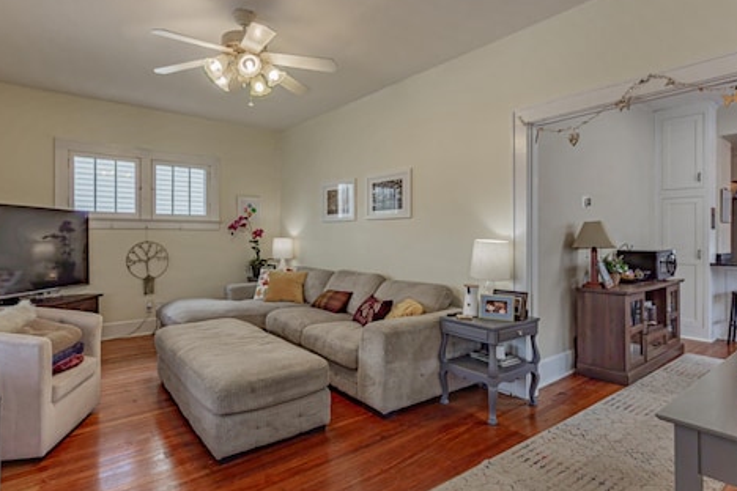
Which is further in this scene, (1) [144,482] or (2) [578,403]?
(2) [578,403]

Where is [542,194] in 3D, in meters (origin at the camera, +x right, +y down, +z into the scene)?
(1.45, -0.43, 3.52)

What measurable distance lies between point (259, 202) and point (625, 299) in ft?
15.3

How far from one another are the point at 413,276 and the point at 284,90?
2.44m

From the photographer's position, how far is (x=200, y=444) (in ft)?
8.27

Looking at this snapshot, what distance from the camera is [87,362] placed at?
2.82m

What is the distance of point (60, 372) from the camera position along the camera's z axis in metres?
2.56

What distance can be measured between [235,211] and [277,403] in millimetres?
3903

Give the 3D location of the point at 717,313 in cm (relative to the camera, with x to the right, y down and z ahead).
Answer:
(413, 81, 507)

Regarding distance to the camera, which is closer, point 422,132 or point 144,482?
point 144,482

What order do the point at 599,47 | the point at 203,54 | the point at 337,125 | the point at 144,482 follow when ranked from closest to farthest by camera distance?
the point at 144,482
the point at 599,47
the point at 203,54
the point at 337,125

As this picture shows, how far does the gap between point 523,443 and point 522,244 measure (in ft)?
4.59

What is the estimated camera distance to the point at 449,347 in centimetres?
321

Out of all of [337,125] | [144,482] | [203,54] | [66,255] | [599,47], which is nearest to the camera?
[144,482]

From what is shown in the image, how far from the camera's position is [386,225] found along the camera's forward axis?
4.50m

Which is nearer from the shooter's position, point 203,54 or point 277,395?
point 277,395

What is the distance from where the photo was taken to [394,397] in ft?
9.56

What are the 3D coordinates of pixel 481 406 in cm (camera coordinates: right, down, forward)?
(82, 119, 312)

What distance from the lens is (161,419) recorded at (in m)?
2.86

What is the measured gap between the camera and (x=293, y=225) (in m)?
6.08

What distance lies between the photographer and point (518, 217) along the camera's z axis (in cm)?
325

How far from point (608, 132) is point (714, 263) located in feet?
6.92

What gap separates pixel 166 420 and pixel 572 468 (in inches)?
100
